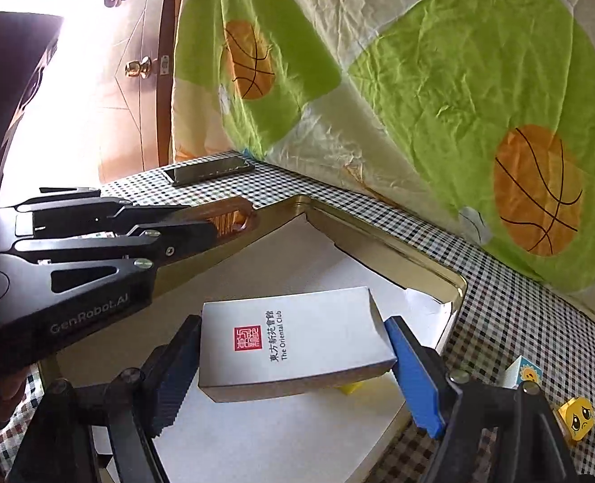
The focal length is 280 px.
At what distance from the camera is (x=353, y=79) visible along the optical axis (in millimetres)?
355

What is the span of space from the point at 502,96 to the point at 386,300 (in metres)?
0.285

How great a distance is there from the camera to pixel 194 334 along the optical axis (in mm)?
99

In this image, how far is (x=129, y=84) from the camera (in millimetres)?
635

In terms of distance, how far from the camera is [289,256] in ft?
0.891

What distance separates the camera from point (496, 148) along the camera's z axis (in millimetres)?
263

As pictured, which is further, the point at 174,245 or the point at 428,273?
the point at 428,273

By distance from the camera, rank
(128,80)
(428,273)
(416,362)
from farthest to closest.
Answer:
1. (128,80)
2. (428,273)
3. (416,362)

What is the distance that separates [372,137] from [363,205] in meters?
0.108

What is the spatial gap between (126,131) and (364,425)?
0.986m

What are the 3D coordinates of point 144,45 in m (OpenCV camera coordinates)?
(-0.413, -0.538, 0.524)

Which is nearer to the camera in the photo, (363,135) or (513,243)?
(513,243)

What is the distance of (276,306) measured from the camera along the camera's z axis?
0.376 feet

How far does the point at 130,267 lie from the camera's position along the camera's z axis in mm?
87

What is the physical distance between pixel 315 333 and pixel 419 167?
1.102ft

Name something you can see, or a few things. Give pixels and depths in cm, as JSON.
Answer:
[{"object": "red seal", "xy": [247, 338], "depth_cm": 10.3}, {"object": "comb", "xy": [230, 217], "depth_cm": 17.3}, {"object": "tray", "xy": [267, 265], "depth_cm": 25.7}]

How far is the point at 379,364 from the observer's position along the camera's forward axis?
94 mm

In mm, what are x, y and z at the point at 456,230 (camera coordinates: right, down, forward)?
(240, -18, 367)
